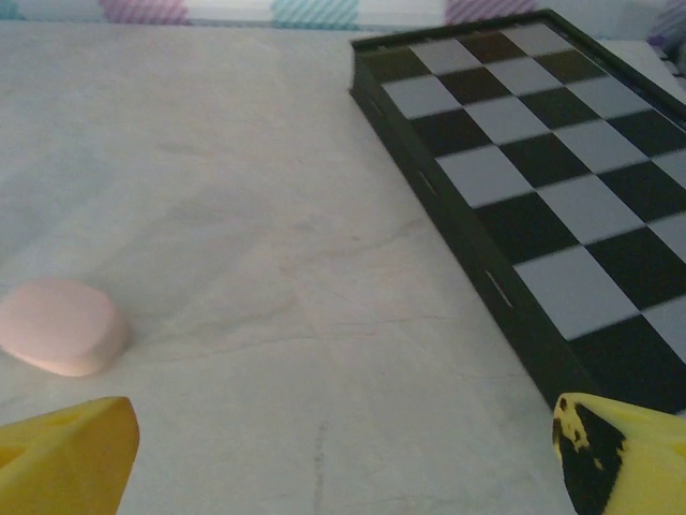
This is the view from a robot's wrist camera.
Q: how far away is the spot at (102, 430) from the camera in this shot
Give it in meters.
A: It's 0.081 m away.
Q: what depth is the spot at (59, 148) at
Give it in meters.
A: 0.305 m.
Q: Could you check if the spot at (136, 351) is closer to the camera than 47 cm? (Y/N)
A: Y
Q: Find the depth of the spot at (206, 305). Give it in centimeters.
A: It's about 23.0 cm away.
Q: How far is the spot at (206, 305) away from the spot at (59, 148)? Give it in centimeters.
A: Around 18.4 cm, point to point.
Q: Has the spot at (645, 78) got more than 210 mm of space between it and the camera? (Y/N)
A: Y
